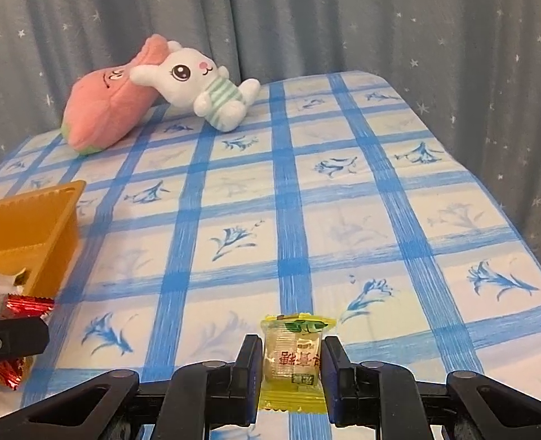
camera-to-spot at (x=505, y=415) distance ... 0.070 m
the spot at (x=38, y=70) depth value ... 0.822 m
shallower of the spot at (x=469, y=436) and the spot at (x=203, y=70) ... The spot at (x=469, y=436)
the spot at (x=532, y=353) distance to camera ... 0.264 m
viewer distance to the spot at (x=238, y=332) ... 0.340 m
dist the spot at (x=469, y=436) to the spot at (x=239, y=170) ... 0.504 m
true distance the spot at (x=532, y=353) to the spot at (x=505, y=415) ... 0.253 m
